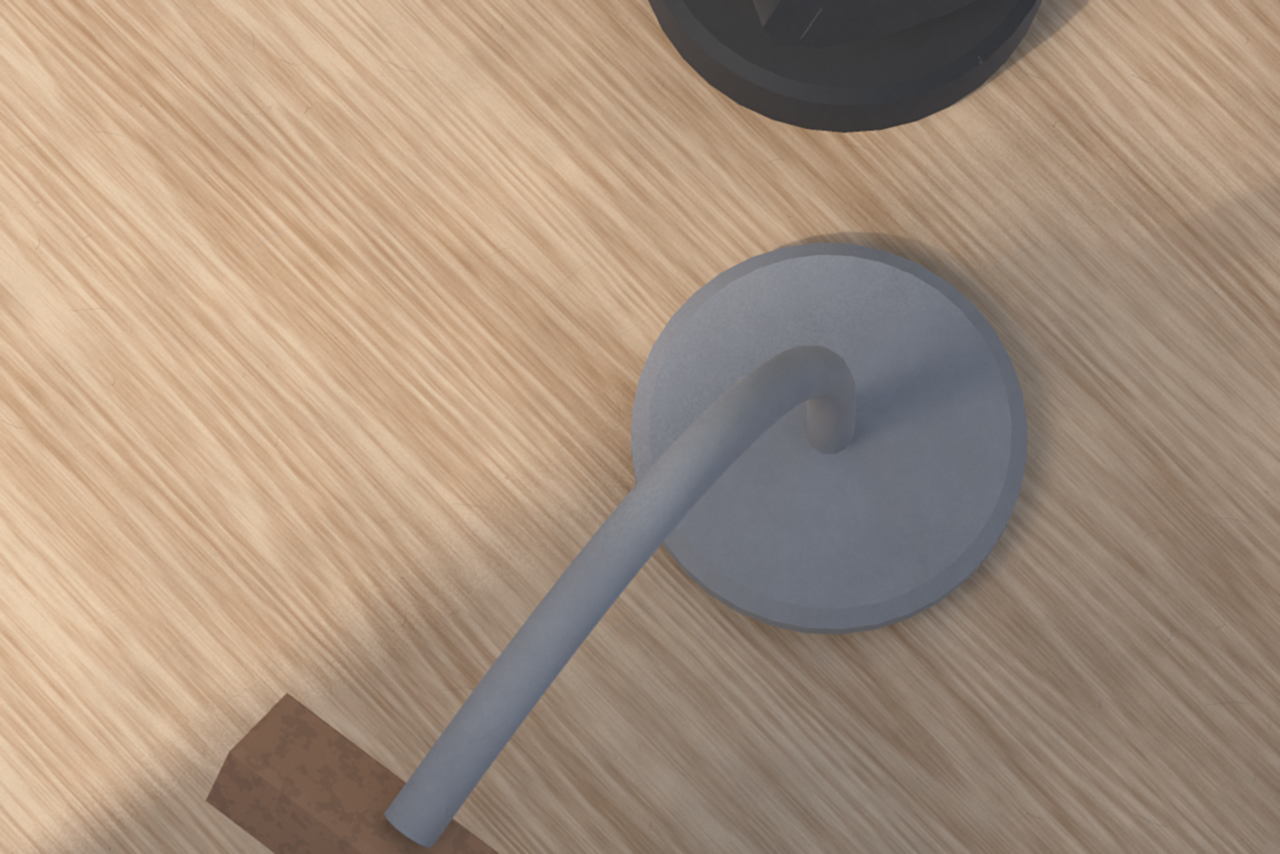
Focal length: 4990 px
what is distance between point [510, 720] and point [1257, 798]
Measure in meters. Roughly is fine. Just the number. 0.3
What is the depth value of point [261, 846]? Measure in meters. Roughly is fine. Just the number. 1.4
Which is closer: point [510, 720], point [450, 138]? point [510, 720]
Pick the nearer of point [332, 777] and point [404, 651]. point [332, 777]
